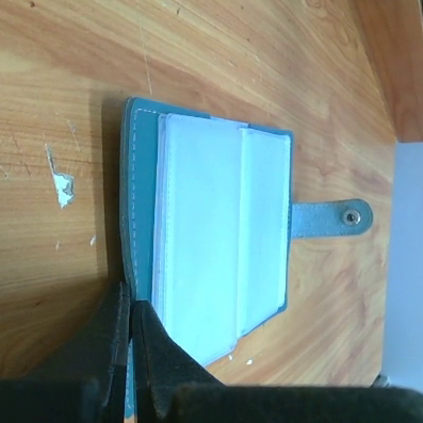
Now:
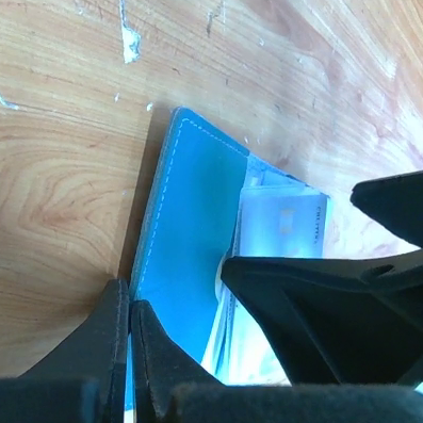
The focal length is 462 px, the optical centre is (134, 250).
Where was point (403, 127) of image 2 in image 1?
[343, 157]
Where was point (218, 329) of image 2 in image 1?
out of view
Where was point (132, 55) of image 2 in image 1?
[67, 198]
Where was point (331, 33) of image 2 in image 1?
[264, 100]
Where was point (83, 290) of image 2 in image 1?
out of view
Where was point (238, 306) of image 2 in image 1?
hidden
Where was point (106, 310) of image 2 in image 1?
on the gripper
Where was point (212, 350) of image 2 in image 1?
out of view
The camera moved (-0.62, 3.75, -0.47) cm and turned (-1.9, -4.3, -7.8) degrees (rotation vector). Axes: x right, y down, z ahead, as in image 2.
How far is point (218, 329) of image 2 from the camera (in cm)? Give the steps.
In image 1: out of view, so can't triangulate
Estimated depth ~ 19.5 cm
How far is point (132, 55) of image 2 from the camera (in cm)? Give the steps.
In image 1: (67, 198)
Lens distortion: small
Corrected for the turn = (67, 198) rotated by (1.9, 4.3, 7.8) degrees = (110, 177)
Shift in y = 177 - 55 = 122 px
Pixels from centre = 177 - 250 = -73 px
Depth = (focal length * move down - pixels from centre * move ahead) / shift = (462 * 3.75 - (-73) * (-0.47)) / 122 = (1732.5 - 34.31) / 122 = 1698.19 / 122 = 13.9 cm
